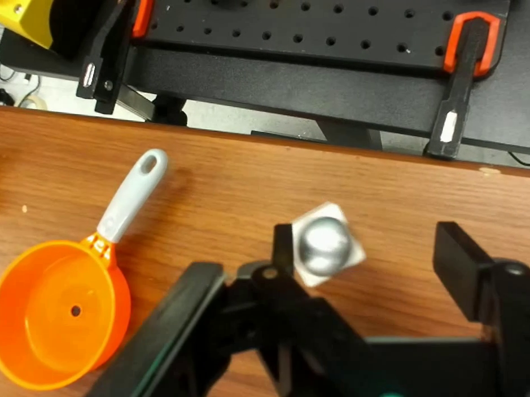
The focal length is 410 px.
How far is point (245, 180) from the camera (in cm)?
26.8
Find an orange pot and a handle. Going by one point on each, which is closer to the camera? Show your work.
Orange pot: pixel (58, 314), depth ≈ 28.4 cm
Handle: pixel (146, 173), depth ≈ 25.8 cm
Compare the depths: 25.8 < 28.4
Closer to the camera: handle
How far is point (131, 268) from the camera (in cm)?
28.1
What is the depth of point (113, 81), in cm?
33.0
